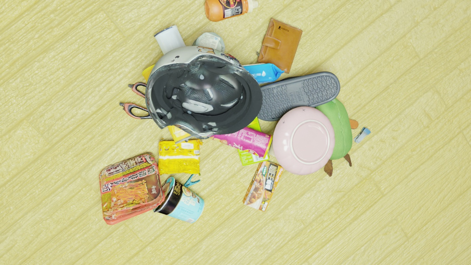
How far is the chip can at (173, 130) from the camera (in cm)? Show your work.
Edges: (146, 68), (184, 140)
Real size across the view ≈ 22.0 cm
Size in the image = sqrt((184 - 146)^2 + (140 - 68)^2) = 81 px
Focal length ≈ 340 px
Depth = focal length * real size / size in the image = 340 * 22.0 / 81 = 92.3 cm
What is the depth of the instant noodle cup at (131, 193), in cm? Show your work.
Edges: (101, 198), (160, 178)
Real size across the view ≈ 17.0 cm
Size in the image = sqrt((160 - 101)^2 + (198 - 178)^2) = 62 px
Depth = focal length * real size / size in the image = 340 * 17.0 / 62 = 93.2 cm
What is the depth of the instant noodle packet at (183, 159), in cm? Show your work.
Edges: (158, 157), (199, 157)
Real size across the view ≈ 11.9 cm
Size in the image = 199 - 158 = 41 px
Depth = focal length * real size / size in the image = 340 * 11.9 / 41 = 98.7 cm
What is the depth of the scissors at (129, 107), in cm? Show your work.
Edges: (129, 84), (180, 142)
Real size across the view ≈ 21.5 cm
Size in the image = sqrt((180 - 129)^2 + (142 - 84)^2) = 77 px
Depth = focal length * real size / size in the image = 340 * 21.5 / 77 = 94.9 cm
